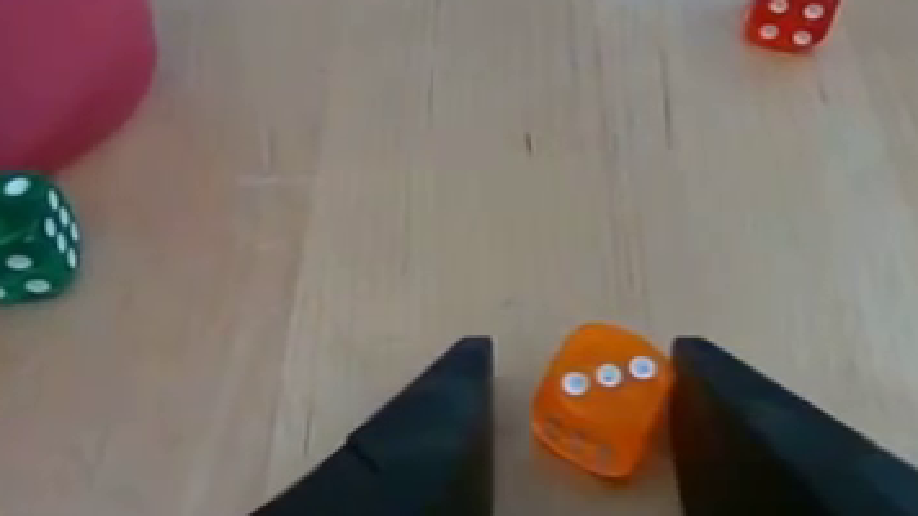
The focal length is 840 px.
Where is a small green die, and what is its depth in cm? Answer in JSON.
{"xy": [9, 233], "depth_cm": 11.1}
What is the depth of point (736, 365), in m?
0.096
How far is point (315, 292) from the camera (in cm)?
12.0
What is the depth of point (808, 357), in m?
0.114
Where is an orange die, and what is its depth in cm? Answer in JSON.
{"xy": [604, 390], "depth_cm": 9.6}
